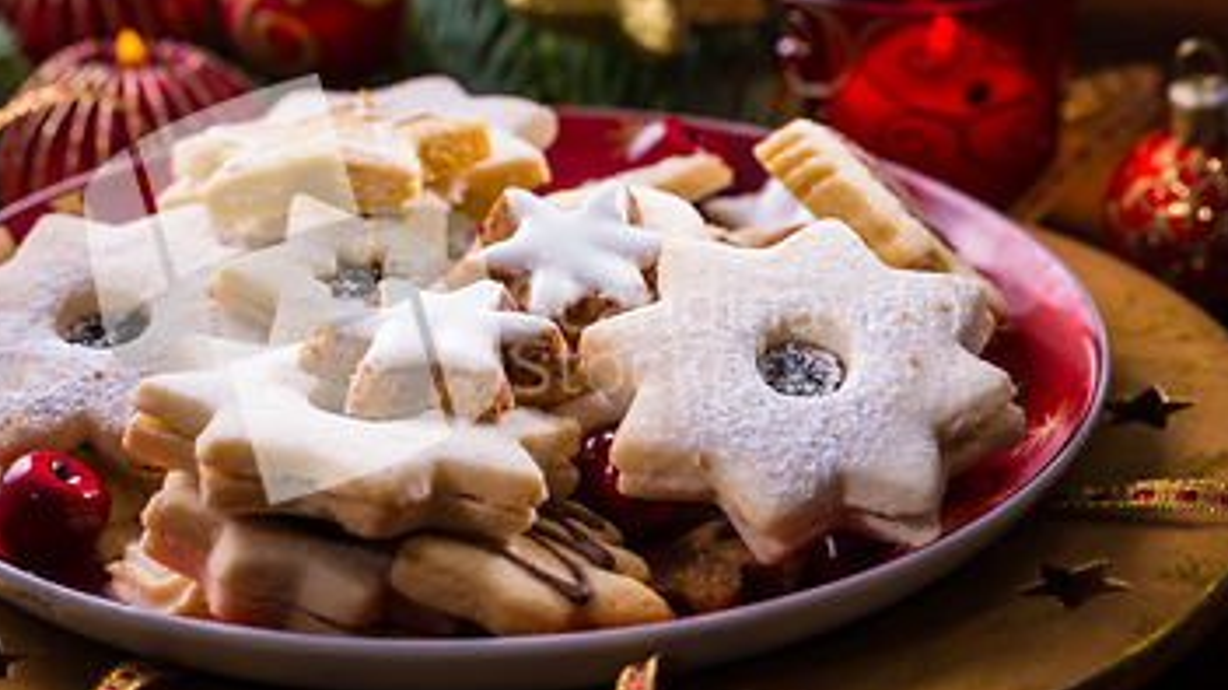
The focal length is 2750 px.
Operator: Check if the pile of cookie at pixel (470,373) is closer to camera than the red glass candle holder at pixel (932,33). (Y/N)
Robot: Y
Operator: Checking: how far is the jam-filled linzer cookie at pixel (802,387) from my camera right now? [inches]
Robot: 21.3 inches
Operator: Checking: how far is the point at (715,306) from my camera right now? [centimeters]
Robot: 54.6 centimeters
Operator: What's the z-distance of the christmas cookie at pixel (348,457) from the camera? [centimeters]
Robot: 50.3 centimeters
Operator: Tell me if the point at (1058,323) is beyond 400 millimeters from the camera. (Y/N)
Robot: Y
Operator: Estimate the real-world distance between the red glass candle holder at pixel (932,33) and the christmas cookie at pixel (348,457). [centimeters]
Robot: 25.7 centimeters
